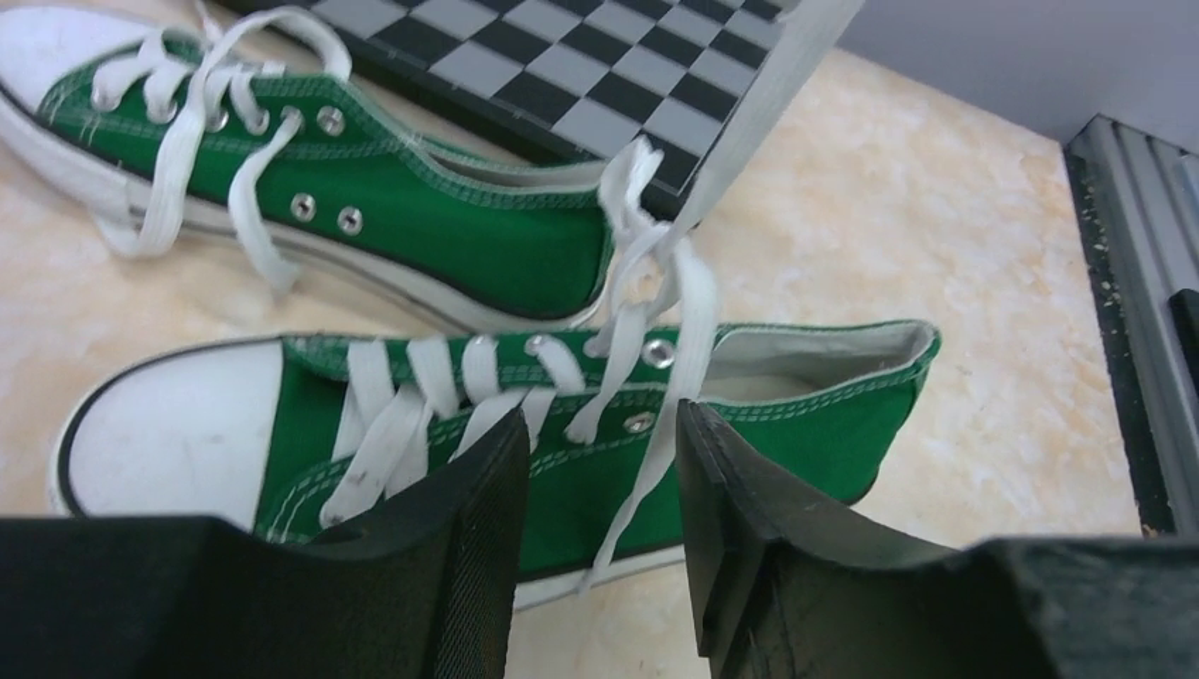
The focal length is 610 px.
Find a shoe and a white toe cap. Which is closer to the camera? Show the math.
Shoe: at (205, 144), depth ≈ 21.7 cm
White toe cap: at (164, 446), depth ≈ 15.8 cm
Compare the depths: 15.8 < 21.7
Answer: white toe cap
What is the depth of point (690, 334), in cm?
14.7
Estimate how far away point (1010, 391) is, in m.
0.302
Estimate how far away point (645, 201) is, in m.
0.291
